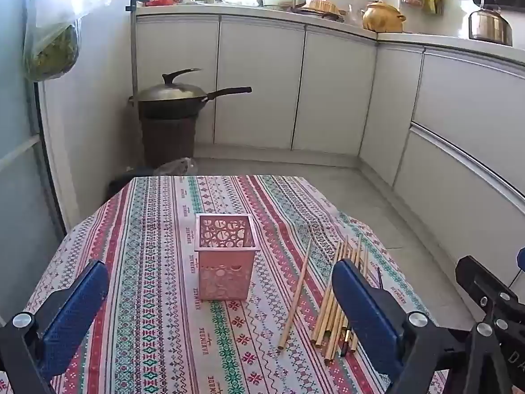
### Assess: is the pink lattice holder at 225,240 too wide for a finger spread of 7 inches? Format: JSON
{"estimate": false}

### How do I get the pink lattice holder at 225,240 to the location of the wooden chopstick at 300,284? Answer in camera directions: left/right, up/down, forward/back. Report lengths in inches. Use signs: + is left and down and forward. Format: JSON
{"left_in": -4.5, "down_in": 2.8, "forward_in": -0.4}

